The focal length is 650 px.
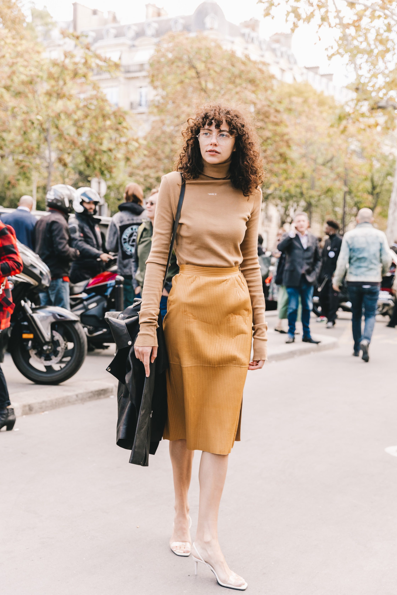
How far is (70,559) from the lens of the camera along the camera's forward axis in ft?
9.90

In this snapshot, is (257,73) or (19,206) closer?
(19,206)

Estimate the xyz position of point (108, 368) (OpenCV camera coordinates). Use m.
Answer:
(-0.41, 0.32, 2.98)

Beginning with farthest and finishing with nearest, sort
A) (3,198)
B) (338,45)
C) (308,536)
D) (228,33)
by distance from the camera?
(228,33)
(3,198)
(338,45)
(308,536)

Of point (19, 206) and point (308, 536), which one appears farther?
point (19, 206)

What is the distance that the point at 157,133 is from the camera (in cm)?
2845

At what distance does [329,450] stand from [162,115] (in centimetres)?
2551

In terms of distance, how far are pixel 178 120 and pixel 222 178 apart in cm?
2508

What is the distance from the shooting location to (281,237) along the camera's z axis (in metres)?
11.5

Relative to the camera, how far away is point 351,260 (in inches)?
371

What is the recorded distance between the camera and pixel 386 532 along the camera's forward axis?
349cm

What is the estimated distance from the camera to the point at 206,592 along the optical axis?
275 centimetres

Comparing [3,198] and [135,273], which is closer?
[135,273]

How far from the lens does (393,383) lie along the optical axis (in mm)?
7691

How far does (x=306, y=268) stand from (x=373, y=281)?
1.18 meters

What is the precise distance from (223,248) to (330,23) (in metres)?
15.0

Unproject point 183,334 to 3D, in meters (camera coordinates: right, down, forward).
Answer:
(-0.07, 0.16, 2.88)

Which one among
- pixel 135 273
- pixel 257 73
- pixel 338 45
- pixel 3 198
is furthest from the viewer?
pixel 3 198

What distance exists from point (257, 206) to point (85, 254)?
18.3ft

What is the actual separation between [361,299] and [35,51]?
14713 millimetres

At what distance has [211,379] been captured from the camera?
2.90 metres

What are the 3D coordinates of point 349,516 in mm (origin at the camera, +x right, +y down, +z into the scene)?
(854, 1241, 3699)

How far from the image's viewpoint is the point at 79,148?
20.1 metres
